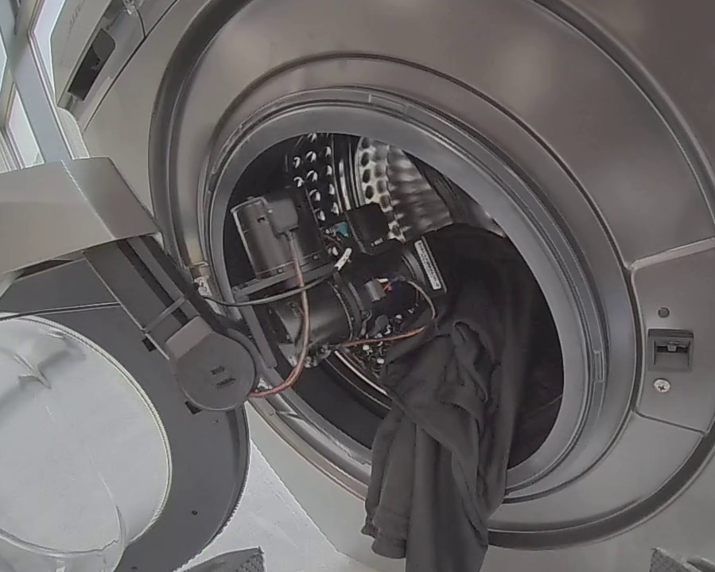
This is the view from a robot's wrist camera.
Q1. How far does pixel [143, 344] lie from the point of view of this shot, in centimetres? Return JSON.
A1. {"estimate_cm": 37.9}

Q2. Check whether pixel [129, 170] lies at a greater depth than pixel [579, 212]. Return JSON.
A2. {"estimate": true}

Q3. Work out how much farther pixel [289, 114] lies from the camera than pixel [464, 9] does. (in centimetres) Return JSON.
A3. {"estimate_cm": 8.3}

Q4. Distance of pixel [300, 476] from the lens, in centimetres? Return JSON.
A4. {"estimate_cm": 50.5}

